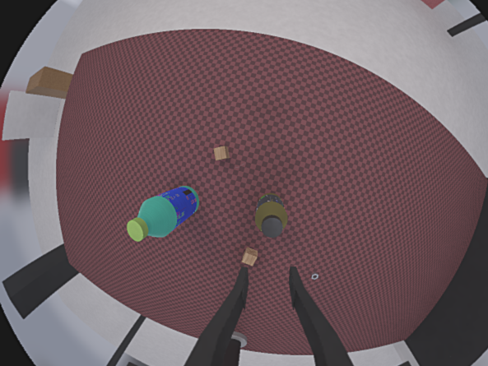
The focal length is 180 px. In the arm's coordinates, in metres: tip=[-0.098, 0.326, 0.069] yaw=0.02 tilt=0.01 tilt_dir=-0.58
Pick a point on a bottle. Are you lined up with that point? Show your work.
Bottle: at (271, 215)
Going straight down, the gripper lands at: (267, 224)
Gap right in the picture: about 0.005 m
Gap up in the picture: about 0.010 m
Picture right, in the arm's axes = (cos(yaw), sin(yaw)) = (cos(0.02), sin(0.02)) = (1.000, 0.020)
Picture up, in the arm's axes = (-sin(yaw), cos(yaw)) = (-0.020, 1.000)
Move = gap right * picture right + gap up * picture up = 0.005 * (1.000, 0.020) + 0.010 * (-0.020, 1.000) = (0.005, 0.010) m
Goal = tip + move = (-0.098, 0.326) + (0.005, 0.010) = (-0.093, 0.336) m
Distance to move = sqrt(0.005^2 + 0.010^2) = 0.011 m
Lined up (within 0.02 m)? 0.011 < 0.02, so yes
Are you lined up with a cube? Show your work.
Cube: at (249, 257)
Going straight down, the gripper lands at: (267, 224)
Gap right in the picture: about -0.037 m
Gap up in the picture: about -0.109 m
Picture right, in the arm's axes = (cos(yaw), sin(yaw)) = (cos(0.02), sin(0.02)) = (1.000, 0.020)
Picture up, in the arm's axes = (-sin(yaw), cos(yaw)) = (-0.020, 1.000)
Move = gap right * picture right + gap up * picture up = -0.037 * (1.000, 0.020) + (-0.109) * (-0.020, 1.000) = (-0.035, -0.110) m
Goal = tip + move = (-0.098, 0.326) + (-0.035, -0.110) = (-0.133, 0.216) m
Distance to move = sqrt((-0.035)^2 + (-0.110)^2) = 0.115 m
Lined up (within 0.02 m)? 0.115 >= 0.02, so no
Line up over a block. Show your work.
Block: at (221, 153)
Going straight down, the gripper lands at: (267, 224)
Gap right in the picture: about -0.081 m
Gap up in the picture: about 0.101 m
Picture right, in the arm's axes = (cos(yaw), sin(yaw)) = (cos(0.02), sin(0.02)) = (1.000, 0.020)
Picture up, in the arm's axes = (-sin(yaw), cos(yaw)) = (-0.020, 1.000)
Move = gap right * picture right + gap up * picture up = -0.081 * (1.000, 0.020) + 0.101 * (-0.020, 1.000) = (-0.083, 0.099) m
Goal = tip + move = (-0.098, 0.326) + (-0.083, 0.099) = (-0.181, 0.425) m
Distance to move = sqrt((-0.083)^2 + 0.099^2) = 0.129 m
Lined up before moving (within 0.02 m)? 0.129 >= 0.02, so no
